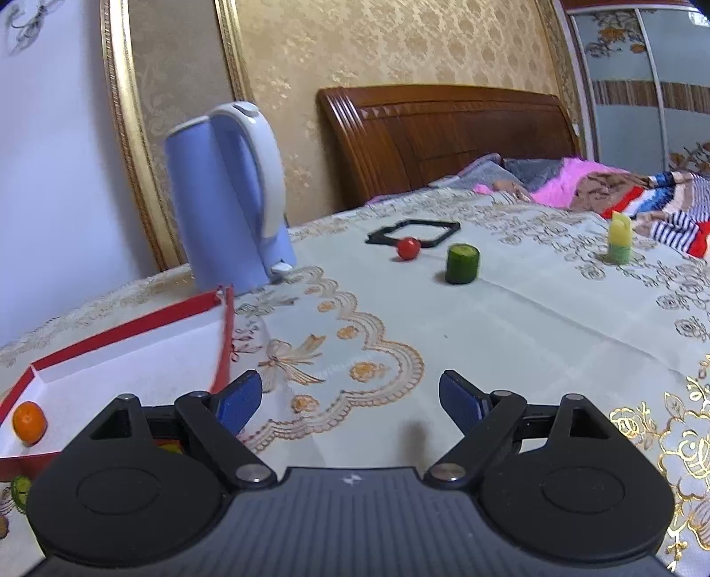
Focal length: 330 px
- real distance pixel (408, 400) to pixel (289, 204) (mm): 929
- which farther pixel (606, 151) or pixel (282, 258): pixel (606, 151)
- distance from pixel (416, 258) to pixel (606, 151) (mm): 3371
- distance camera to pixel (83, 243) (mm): 754
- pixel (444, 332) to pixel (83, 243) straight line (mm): 1035
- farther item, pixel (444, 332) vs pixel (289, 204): pixel (289, 204)
